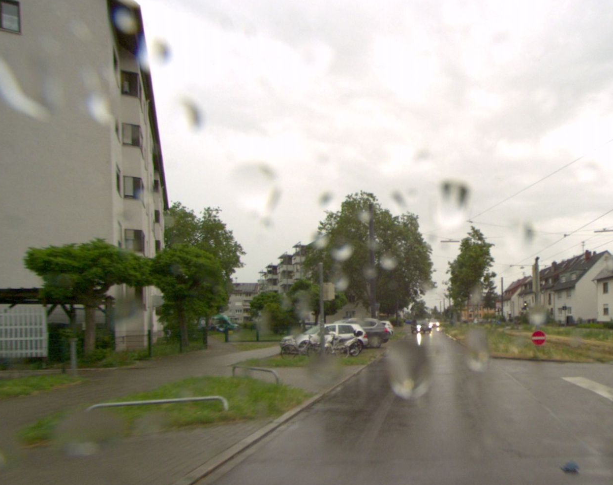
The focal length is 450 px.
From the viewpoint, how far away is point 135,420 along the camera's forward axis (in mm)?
7528

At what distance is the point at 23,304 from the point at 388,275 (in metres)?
52.0

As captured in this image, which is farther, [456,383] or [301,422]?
[456,383]

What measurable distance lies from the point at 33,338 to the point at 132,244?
10.5 m

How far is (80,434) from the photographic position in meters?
6.88

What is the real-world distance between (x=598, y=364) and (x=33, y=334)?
18.2m

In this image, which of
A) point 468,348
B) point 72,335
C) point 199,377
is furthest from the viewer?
point 468,348

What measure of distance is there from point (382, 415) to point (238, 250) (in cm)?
7508

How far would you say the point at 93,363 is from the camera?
1663 centimetres

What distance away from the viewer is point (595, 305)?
5868 cm

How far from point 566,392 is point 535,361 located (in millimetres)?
6006

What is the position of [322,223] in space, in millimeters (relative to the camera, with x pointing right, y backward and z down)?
(3170, -66639, -2602)

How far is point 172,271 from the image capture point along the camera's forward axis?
24.1m

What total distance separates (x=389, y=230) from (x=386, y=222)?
142 cm

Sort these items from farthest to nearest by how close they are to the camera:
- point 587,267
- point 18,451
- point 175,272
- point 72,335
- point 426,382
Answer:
1. point 587,267
2. point 175,272
3. point 72,335
4. point 426,382
5. point 18,451

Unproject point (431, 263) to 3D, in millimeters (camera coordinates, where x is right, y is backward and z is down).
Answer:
(19770, -68016, 3026)

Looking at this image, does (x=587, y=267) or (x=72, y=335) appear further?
(x=587, y=267)

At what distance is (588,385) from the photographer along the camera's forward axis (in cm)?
841

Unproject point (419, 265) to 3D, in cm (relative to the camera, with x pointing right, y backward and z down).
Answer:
(1600, -6112, 289)

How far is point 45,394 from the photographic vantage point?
1144 centimetres

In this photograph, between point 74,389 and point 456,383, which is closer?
point 456,383

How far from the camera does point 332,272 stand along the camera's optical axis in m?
68.7

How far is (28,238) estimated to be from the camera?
2195 cm
